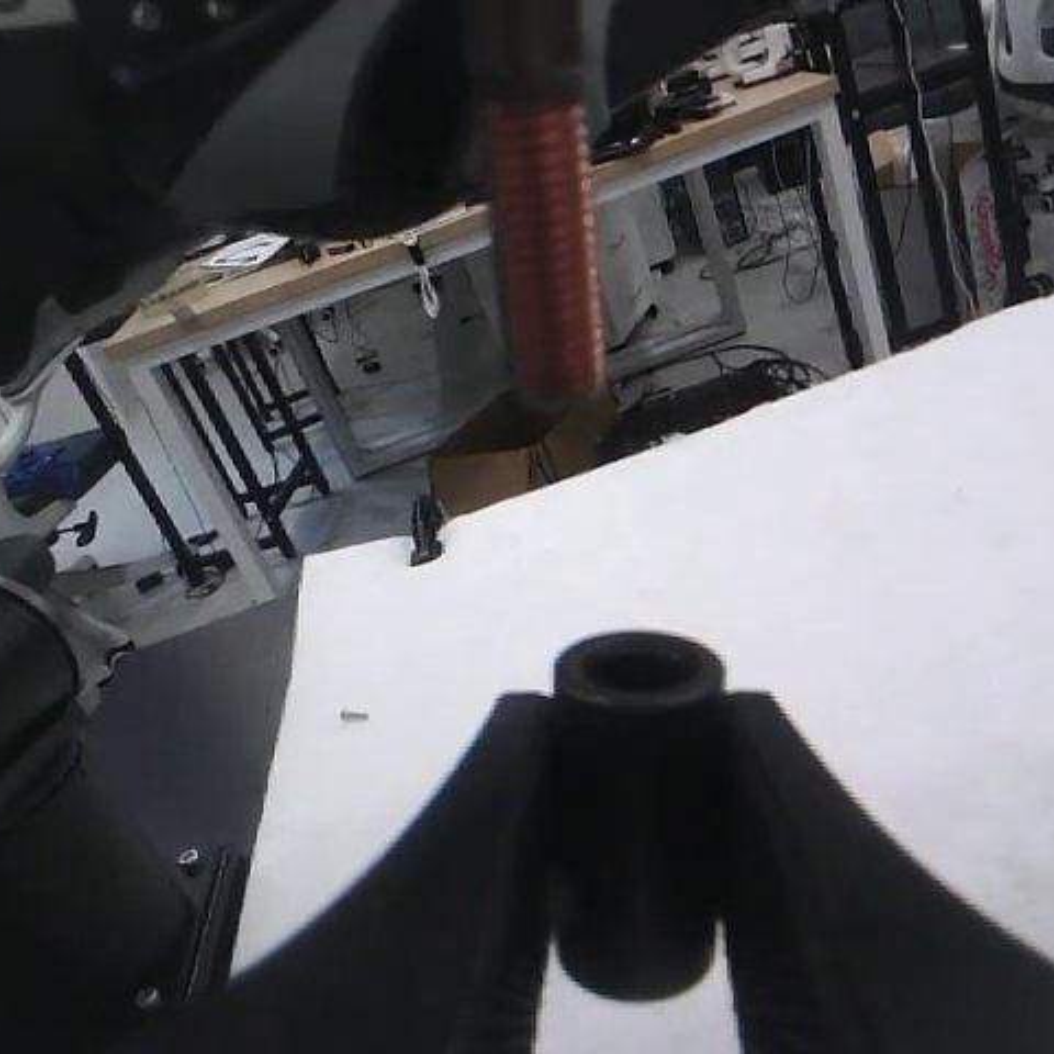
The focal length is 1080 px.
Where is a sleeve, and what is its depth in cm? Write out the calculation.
Location: (637, 820)
Edges: (638, 631), (638, 1000)
Apparent span = 1000 - 631 = 369 px
Physical span ≈ 3.6 cm
Depth = focal length · physical span / apparent span = 1080 · 3.6 / 369 = 10.5 cm
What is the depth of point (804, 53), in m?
1.741
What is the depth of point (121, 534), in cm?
260.7
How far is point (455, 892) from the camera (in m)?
0.079
